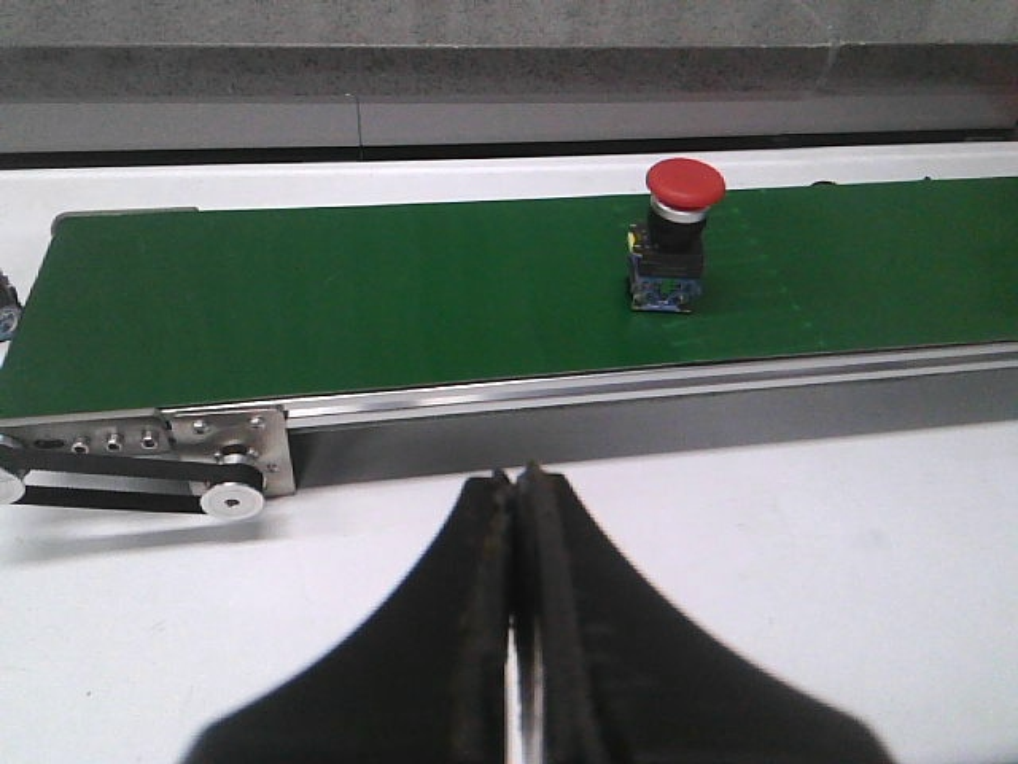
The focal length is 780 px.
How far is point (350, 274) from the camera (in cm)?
42.3
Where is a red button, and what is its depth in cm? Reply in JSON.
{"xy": [684, 183], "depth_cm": 38.0}
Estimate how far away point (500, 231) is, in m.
0.46
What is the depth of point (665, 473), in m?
0.43
